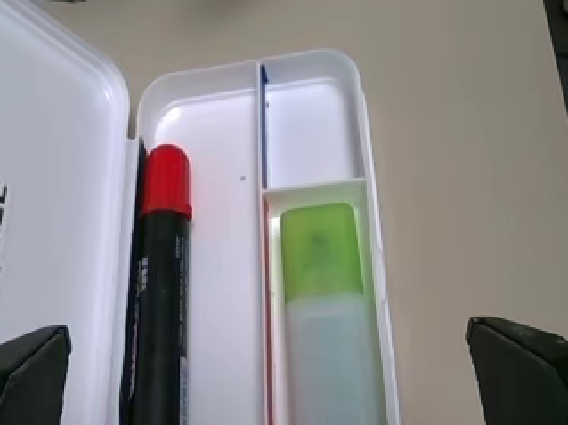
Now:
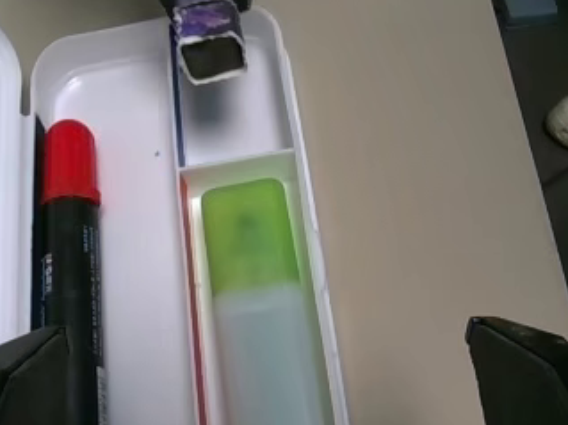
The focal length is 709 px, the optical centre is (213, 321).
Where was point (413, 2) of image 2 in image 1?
[482, 51]
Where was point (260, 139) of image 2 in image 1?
[335, 168]
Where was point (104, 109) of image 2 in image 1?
[199, 136]
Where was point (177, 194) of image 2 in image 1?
[259, 213]
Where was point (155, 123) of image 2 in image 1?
[243, 150]
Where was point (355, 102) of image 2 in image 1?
[423, 138]
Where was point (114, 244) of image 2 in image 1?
[201, 253]
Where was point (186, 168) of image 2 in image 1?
[268, 190]
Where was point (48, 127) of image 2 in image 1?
[150, 150]
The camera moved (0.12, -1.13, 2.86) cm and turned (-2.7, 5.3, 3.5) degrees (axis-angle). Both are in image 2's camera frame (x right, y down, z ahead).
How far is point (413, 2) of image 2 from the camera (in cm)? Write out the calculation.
Same point in image 1: (482, 51)
Lens distortion: small
Without the rotation = (482, 51) rotated by (2.7, -5.3, -3.5) degrees = (396, 7)
Parallax in x = 396 - 413 = -17 px
Pixels from centre = 396 - 213 = 183 px
Depth = (focal length * move right - pixels from centre * move ahead) / parallax = (709 * 0.12 - 183 * 2.86) / (-17) = (85.08 - 523.38) / (-17) = -438.3 / (-17) = 25.8 cm
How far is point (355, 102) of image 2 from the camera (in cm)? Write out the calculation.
Same point in image 1: (423, 138)
Lens distortion: small
Without the rotation = (423, 138) rotated by (2.7, -5.3, -3.5) degrees = (343, 96)
Parallax in x = 343 - 355 = -12 px
Pixels from centre = 343 - 213 = 130 px
Depth = (focal length * move right - pixels from centre * move ahead) / parallax = (709 * 0.12 - 130 * 2.86) / (-12) = (85.08 - 371.8) / (-12) = -286.72 / (-12) = 23.9 cm
